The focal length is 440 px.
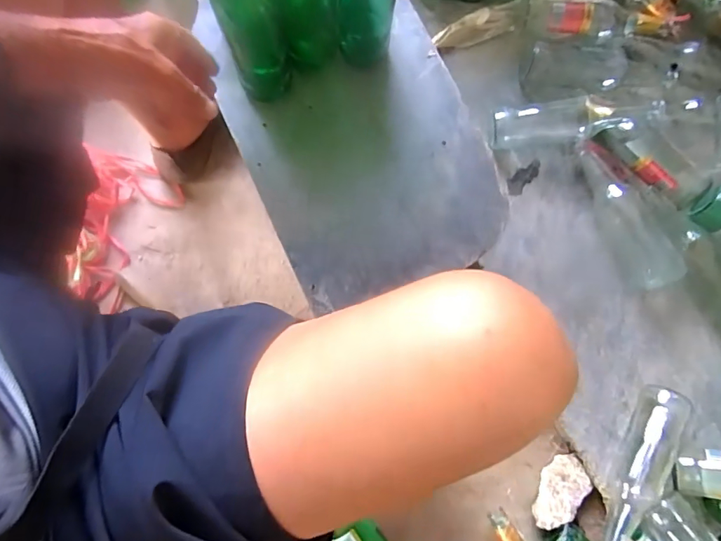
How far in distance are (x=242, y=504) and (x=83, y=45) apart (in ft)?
1.167

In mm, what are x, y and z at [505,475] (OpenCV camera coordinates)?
(239, 338, 730)

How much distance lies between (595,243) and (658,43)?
38.7 cm

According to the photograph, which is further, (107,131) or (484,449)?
(107,131)

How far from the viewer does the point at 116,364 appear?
12.27 inches

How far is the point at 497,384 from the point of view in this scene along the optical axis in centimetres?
21.4

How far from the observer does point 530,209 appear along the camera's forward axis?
2.525 feet

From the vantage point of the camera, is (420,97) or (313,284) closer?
(313,284)

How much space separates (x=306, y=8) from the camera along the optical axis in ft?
1.753

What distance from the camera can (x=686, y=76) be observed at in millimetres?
809

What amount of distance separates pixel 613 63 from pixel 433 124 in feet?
1.402

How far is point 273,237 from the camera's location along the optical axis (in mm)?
747

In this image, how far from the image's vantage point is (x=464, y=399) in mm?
216

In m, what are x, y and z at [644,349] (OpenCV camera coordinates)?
(0.472, 0.131, 0.736)

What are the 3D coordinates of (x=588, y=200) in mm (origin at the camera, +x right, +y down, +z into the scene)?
(398, -122, 773)

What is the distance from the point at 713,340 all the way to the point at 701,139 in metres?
0.358

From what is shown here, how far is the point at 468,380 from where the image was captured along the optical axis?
21.7 centimetres

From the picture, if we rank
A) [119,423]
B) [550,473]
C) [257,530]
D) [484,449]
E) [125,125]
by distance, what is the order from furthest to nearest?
[125,125], [550,473], [119,423], [257,530], [484,449]

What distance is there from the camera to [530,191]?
0.774 metres

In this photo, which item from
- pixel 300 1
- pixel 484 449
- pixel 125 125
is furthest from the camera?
pixel 125 125

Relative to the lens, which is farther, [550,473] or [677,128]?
[677,128]

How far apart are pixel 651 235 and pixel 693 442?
341mm

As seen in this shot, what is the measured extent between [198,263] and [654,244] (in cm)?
75.7
